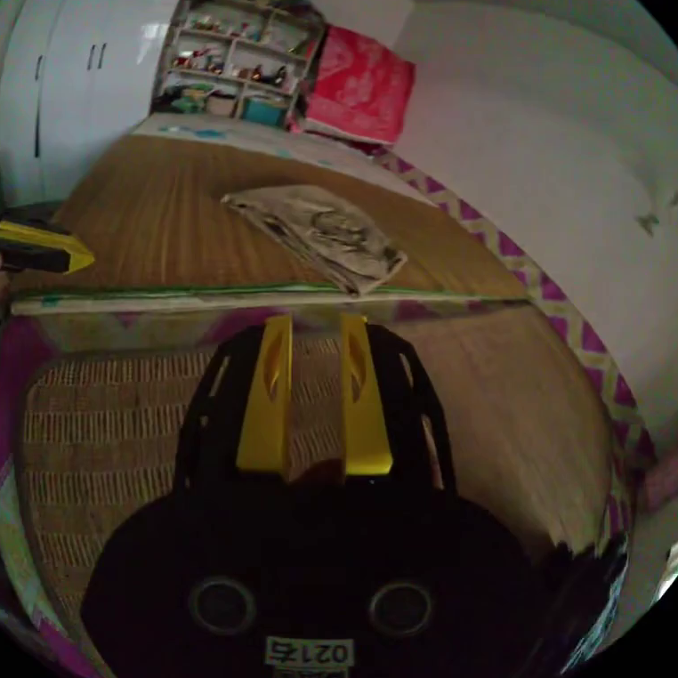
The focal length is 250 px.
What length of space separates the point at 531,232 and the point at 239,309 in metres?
1.830

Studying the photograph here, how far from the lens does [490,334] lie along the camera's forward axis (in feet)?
2.351

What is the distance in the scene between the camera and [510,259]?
4.748ft

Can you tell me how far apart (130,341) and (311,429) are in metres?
0.265

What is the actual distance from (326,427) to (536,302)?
66.68 inches

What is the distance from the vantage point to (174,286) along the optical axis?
0.336 m

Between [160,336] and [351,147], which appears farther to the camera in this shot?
[351,147]

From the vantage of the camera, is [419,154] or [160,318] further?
[419,154]

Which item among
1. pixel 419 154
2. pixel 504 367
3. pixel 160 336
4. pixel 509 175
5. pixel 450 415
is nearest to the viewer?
pixel 160 336

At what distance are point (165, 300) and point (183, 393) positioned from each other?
0.485 feet

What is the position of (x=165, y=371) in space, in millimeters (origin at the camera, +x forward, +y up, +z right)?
(266, -44, -213)

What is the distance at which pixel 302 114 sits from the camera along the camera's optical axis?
166.1cm

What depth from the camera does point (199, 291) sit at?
344mm

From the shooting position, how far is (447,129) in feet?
5.091

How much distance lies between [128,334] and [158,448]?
6.32 inches

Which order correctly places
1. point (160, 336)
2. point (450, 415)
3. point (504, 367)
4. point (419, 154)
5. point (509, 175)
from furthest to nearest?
point (419, 154)
point (509, 175)
point (504, 367)
point (450, 415)
point (160, 336)

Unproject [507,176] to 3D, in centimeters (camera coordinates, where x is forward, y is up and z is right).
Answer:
(131.9, 110.3, 122.1)

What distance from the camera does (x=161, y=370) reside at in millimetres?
263

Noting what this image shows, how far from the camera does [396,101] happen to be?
5.595ft

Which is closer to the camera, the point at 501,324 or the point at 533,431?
the point at 533,431

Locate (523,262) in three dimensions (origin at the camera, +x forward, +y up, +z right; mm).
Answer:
(1379, 475, 1242)

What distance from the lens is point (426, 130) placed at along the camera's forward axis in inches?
66.78

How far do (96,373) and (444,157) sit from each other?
94.97 inches
